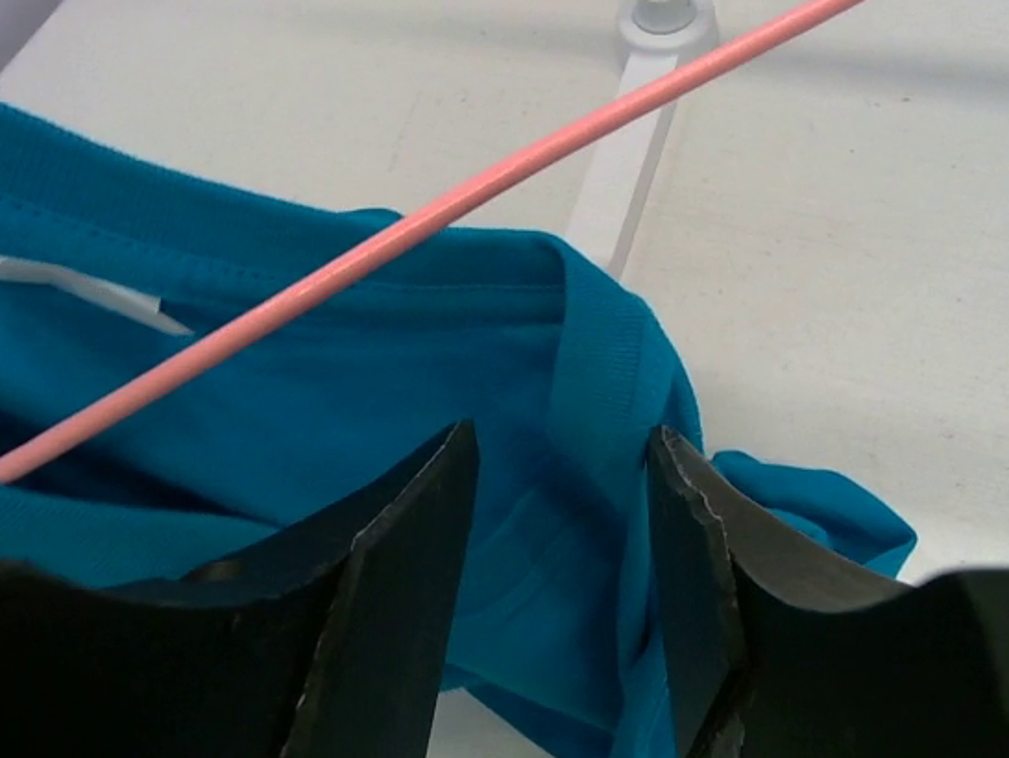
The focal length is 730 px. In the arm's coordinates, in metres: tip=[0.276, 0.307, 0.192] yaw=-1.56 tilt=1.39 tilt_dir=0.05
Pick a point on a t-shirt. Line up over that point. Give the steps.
T-shirt: pixel (599, 381)
Where the gripper would land: (659, 604)
Gap right in the image ≈ 0.009 m (measured parallel to the ground, though from here the point appears left of the landing spot)
Gap up in the image ≈ 0.011 m
Image right, in the arm's axes = (cos(yaw), sin(yaw)) = (cos(-1.56), sin(-1.56)) = (0.011, -1.000)
Image up, in the arm's axes = (-sin(yaw), cos(yaw)) = (1.000, 0.011)
Move = gap right * image right + gap up * image up = 0.009 * (0.011, -1.000) + 0.011 * (1.000, 0.011) = (0.011, -0.009) m
Goal = tip + move = (0.276, 0.307) + (0.011, -0.009) = (0.287, 0.298) m
Distance to move = sqrt(0.011^2 + (-0.009)^2) = 0.014 m
Lined up to begin with (within 0.02 m)? 0.014 < 0.02, so yes
